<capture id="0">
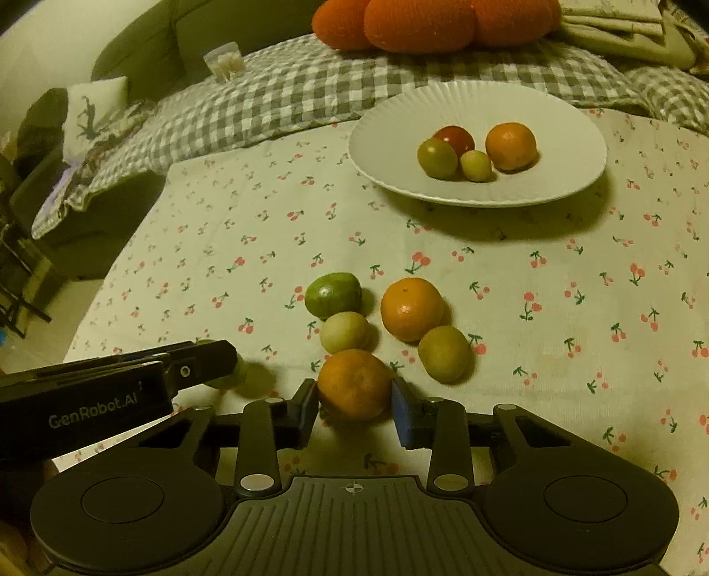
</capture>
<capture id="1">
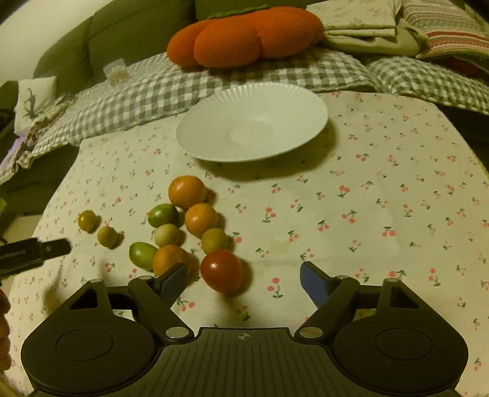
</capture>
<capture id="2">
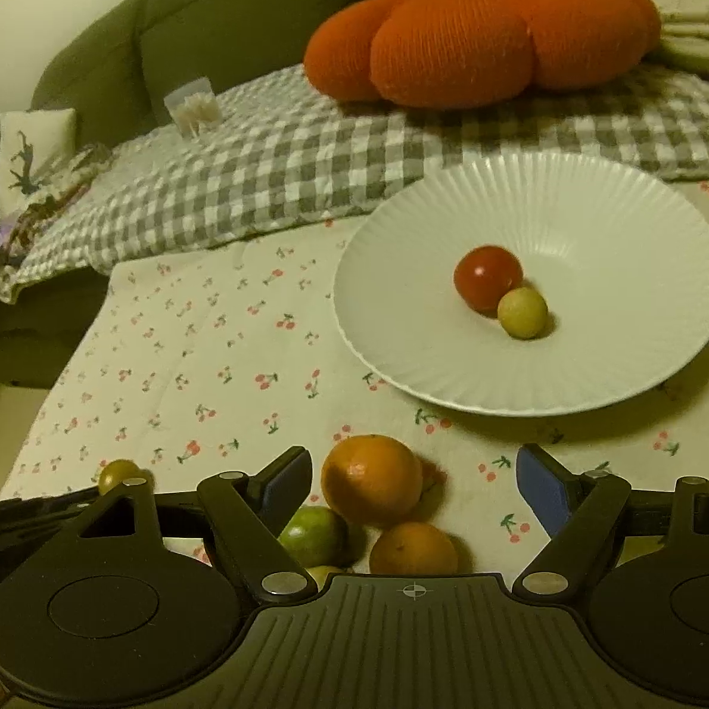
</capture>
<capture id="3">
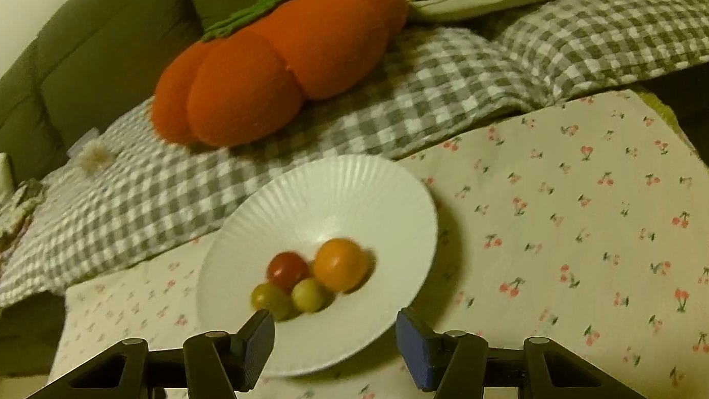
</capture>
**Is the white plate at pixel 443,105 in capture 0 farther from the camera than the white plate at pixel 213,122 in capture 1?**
no

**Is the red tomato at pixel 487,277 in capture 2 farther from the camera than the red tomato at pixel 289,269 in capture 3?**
no

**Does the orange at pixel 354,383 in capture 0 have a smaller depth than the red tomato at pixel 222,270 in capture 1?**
yes

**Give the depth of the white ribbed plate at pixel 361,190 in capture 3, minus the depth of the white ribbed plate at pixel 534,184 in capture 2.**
5.4 cm

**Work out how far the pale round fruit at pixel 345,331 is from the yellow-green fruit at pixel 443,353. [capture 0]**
5.3 cm

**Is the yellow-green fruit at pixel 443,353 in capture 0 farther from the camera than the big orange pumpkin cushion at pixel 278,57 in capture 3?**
no

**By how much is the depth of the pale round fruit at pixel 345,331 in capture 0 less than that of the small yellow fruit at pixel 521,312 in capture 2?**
4.0 cm

